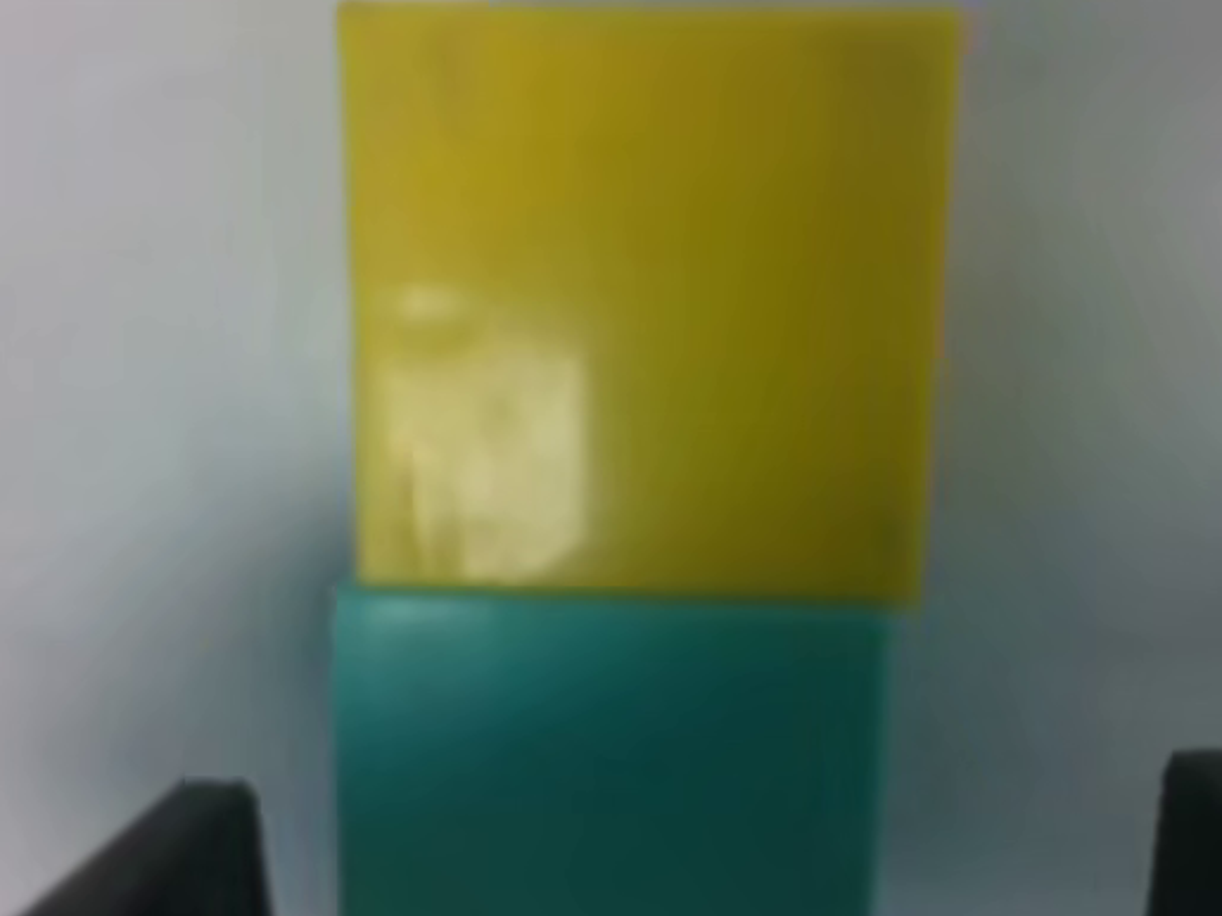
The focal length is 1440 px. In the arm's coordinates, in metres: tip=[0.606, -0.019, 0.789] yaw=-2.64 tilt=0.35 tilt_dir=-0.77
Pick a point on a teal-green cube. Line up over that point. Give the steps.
Teal-green cube: pixel (606, 819)
Going straight down, the gripper lands at: (675, 833)
Gap right in the picture ≈ -0.004 m
Gap up in the picture ≈ 0.006 m
Picture right, in the arm's axes = (cos(yaw), sin(yaw)) = (cos(-2.64), sin(-2.64)) = (-0.877, -0.481)
Picture up, in the arm's axes = (-sin(yaw), cos(yaw)) = (0.481, -0.877)
Move = gap right × picture right + gap up × picture up = -0.004 × (-0.877, -0.481) + 0.006 × (0.481, -0.877) = (0.006, -0.003) m
New position = tip + move = (0.606, -0.019) + (0.006, -0.003) = (0.612, -0.022) m
Distance to move = √(0.006² + (-0.003)²) = 0.007 m
Lined up to begin with (within 0.02 m)? 0.007 < 0.02, so yes
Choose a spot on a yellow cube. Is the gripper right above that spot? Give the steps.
Yellow cube: pixel (653, 297)
Going straight down, the gripper lands at: (675, 833)
Gap right in the picture ≈ 0.000 m
Gap up in the picture ≈ 0.043 m
Picture right, in the arm's axes = (cos(yaw), sin(yaw)) = (cos(-2.64), sin(-2.64)) = (-0.877, -0.481)
Picture up, in the arm's axes = (-sin(yaw), cos(yaw)) = (0.481, -0.877)
Move = gap right × picture right + gap up × picture up = 0.000 × (-0.877, -0.481) + 0.043 × (0.481, -0.877) = (0.021, -0.038) m
New position = tip + move = (0.606, -0.019) + (0.021, -0.038) = (0.627, -0.057) m
Distance to move = √(0.021² + (-0.038)²) = 0.043 m
Lined up (within 0.02 m)? 0.043 ≥ 0.02, so no
